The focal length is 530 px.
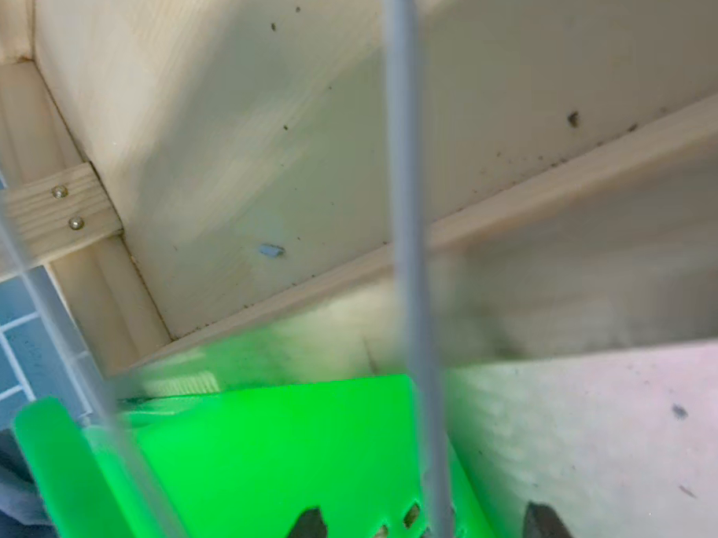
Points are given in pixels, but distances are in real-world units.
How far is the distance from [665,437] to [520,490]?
0.184 feet

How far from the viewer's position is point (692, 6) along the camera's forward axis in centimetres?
7.1

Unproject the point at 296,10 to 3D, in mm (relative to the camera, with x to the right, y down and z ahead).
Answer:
(-16, -66, 143)

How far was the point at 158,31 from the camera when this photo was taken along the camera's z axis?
0.21 m

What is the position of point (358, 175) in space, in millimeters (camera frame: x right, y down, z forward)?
(1, -25, 151)

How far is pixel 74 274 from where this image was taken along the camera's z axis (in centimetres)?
37.6

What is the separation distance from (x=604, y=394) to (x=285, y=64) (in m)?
0.12

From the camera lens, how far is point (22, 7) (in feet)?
1.09

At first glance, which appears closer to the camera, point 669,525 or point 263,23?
point 669,525

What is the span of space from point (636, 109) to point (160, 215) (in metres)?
0.27

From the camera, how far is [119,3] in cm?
23.5

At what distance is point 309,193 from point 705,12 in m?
0.12

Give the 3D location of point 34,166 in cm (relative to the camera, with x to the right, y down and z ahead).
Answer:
(-21.3, -6.5, 37.4)

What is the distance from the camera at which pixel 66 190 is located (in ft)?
1.20

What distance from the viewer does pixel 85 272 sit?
379mm

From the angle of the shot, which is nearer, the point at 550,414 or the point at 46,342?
the point at 550,414

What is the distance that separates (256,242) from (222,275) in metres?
0.06

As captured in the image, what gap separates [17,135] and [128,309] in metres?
0.13

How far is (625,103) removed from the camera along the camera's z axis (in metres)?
0.08

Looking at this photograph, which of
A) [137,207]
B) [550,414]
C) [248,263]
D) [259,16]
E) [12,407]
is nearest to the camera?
[550,414]

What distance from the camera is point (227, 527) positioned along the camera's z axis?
130mm

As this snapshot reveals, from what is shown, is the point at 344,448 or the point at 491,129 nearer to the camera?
the point at 491,129

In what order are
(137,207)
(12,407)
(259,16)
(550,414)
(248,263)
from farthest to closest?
(12,407)
(137,207)
(248,263)
(259,16)
(550,414)
